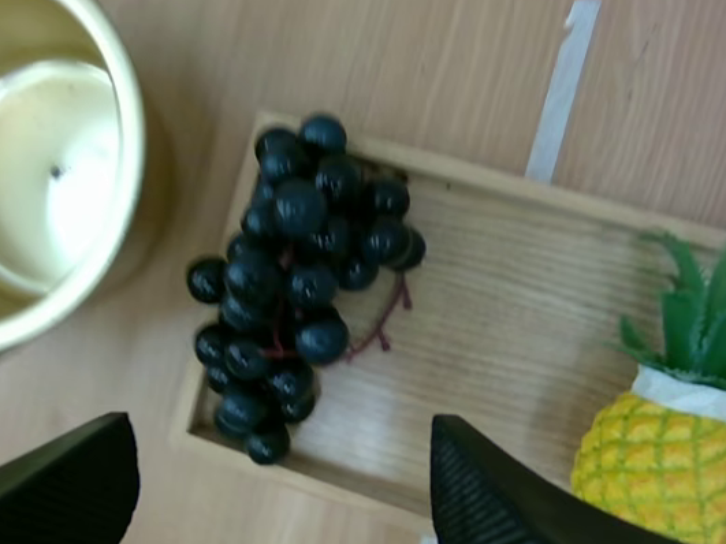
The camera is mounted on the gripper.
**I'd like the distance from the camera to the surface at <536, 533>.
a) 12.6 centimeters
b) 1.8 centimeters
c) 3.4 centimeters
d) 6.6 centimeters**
d

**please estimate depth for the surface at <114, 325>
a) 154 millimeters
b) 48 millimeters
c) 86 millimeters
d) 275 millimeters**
d

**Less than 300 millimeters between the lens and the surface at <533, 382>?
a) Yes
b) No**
a

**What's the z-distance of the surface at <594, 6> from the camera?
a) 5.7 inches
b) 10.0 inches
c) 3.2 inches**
b

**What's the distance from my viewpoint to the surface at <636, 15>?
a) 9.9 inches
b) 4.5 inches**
a

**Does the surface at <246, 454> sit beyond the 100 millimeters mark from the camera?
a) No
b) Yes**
b

